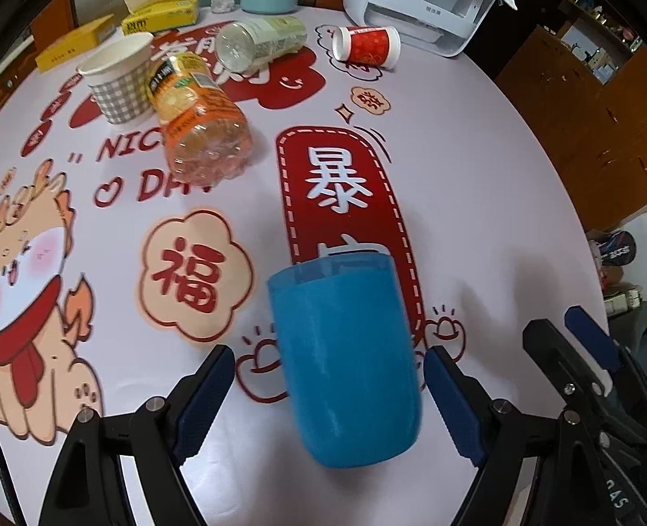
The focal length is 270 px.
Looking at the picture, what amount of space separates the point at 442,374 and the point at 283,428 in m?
0.106

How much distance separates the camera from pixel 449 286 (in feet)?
0.681

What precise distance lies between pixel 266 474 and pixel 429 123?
385 mm

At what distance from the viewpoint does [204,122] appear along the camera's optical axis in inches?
5.45

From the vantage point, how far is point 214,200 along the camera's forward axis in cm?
18.8

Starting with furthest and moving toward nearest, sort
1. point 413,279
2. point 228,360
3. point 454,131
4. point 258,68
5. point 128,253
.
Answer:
point 454,131 > point 258,68 > point 413,279 > point 128,253 > point 228,360

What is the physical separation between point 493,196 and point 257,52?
31.1 centimetres

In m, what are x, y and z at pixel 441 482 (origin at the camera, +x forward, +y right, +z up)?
(0.146, 0.093, -0.170)

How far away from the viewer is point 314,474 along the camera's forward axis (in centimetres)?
13.5

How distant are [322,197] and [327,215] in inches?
0.67

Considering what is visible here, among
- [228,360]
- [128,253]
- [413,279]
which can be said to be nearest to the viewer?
[228,360]

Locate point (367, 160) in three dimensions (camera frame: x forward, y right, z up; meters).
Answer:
(0.236, 0.040, 0.094)

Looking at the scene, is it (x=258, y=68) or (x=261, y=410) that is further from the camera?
(x=258, y=68)

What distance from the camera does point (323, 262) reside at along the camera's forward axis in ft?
0.405

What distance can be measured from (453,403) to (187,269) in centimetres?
16.7

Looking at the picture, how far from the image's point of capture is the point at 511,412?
60 millimetres

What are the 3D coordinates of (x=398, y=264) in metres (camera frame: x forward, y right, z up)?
(0.203, 0.057, -0.001)

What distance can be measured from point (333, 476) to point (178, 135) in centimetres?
23.7

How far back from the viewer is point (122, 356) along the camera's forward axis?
0.440 feet

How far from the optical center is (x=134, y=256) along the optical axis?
0.521 feet

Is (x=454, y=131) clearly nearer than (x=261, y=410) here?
No

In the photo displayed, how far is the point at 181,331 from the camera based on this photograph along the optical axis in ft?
0.494

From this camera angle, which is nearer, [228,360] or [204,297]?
[228,360]
